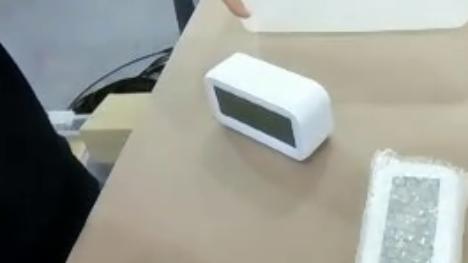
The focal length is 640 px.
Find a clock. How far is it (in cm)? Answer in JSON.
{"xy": [278, 106], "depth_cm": 60.8}
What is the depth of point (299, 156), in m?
0.635
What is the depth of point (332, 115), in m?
0.686
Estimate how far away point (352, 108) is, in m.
0.686
